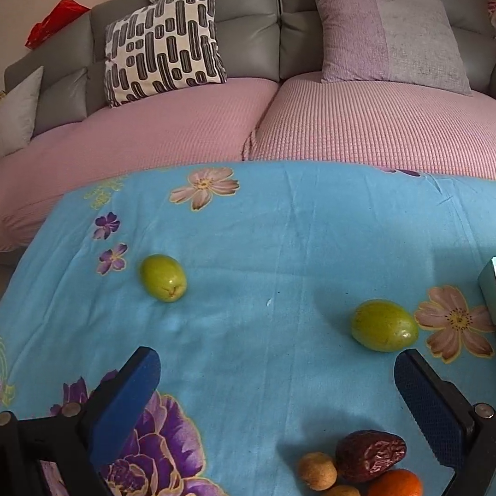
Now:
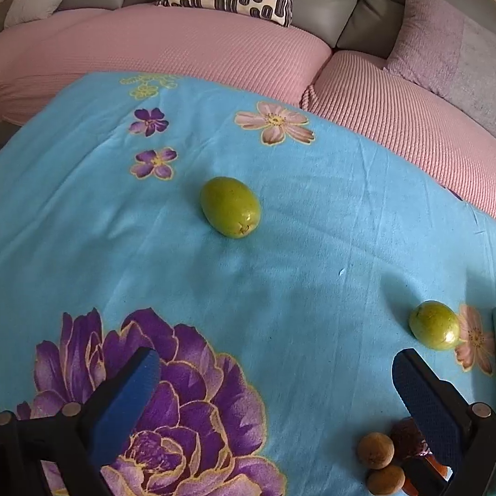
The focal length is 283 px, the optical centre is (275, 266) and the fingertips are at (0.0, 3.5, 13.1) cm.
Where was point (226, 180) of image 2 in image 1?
[152, 258]
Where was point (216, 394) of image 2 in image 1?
[162, 427]
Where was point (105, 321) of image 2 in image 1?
[88, 384]
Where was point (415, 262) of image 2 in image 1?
[356, 265]
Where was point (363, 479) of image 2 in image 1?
out of view
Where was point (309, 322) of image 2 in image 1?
[238, 357]
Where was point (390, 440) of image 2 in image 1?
[330, 460]
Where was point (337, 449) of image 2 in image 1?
[278, 470]
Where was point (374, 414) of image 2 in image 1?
[314, 433]
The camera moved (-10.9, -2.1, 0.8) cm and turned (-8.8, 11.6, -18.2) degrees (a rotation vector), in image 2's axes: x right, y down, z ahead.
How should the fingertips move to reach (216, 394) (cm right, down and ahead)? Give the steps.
Match in image 1: (162, 427)
Lens distortion: too large to triangulate
Estimated depth ≈ 15.4 cm
Right of the camera ≈ -3.5 cm
Down from the camera ≈ 7.6 cm
Offset = (right, down, depth) − fingertips = (-3.5, 7.6, 15.4) − (0.0, 3.5, 13.1) = (-3.5, 4.1, 2.3) cm
Is that point where the fingertips would close? no
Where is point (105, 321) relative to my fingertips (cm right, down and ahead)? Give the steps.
Match in image 1: (88, 384)
Lens distortion: too large to triangulate
Estimated depth ≈ 15.4 cm
Right of the camera ≈ -10.8 cm
Down from the camera ≈ 3.4 cm
Offset = (right, down, depth) − fingertips = (-10.8, 3.4, 15.4) − (0.0, 3.5, 13.1) = (-10.8, -0.1, 2.3) cm
Is that point where the fingertips would close? no
